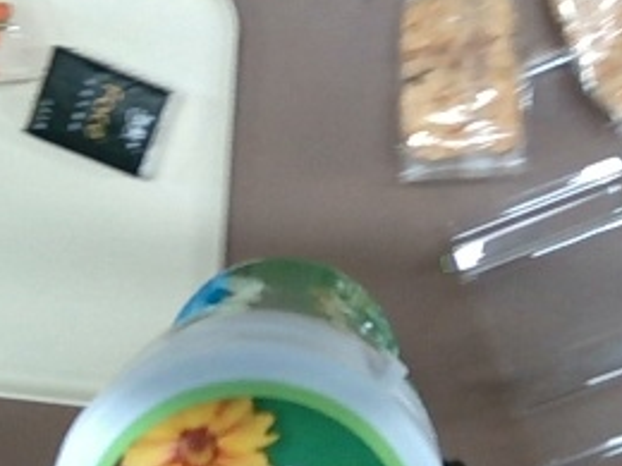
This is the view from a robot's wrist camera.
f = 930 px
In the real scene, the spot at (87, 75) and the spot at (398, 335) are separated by 23.4 centimeters, point to point.
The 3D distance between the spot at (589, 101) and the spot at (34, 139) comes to 32.5 centimeters.
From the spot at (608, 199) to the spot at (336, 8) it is 19.1 centimeters.
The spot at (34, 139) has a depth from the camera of 55.1 centimeters.
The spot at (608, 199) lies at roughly 52.3 centimeters from the camera.
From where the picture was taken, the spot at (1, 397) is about 58.5 centimeters away.
